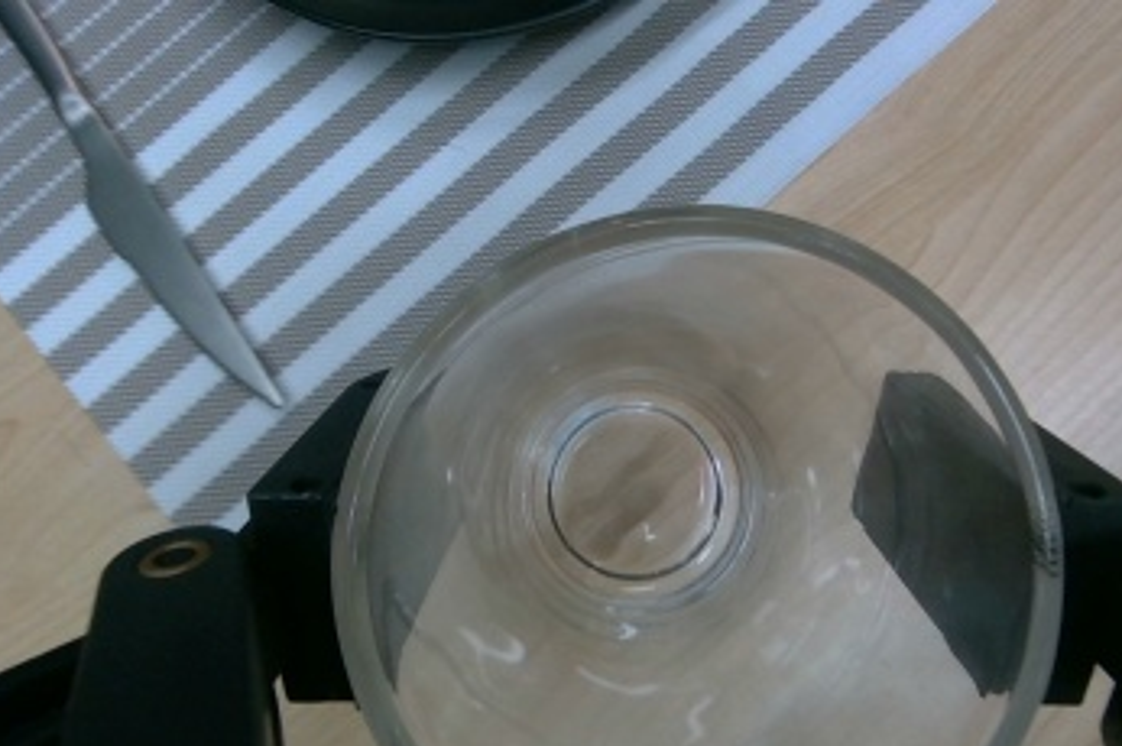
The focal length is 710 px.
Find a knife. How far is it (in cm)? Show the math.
Pixel: (150, 228)
Edge pixels: (97, 229), (154, 192)
Span in pixels = √((154 − 97)² + (229 − 192)²) = 68 px
Actual span ≈ 2.2 cm
Distance = focal length × actual span ÷ span in pixels = 710 × 2.2 ÷ 68 = 23.0 cm
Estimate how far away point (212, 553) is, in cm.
6.8
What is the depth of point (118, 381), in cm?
22.2
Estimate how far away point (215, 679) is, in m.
0.05
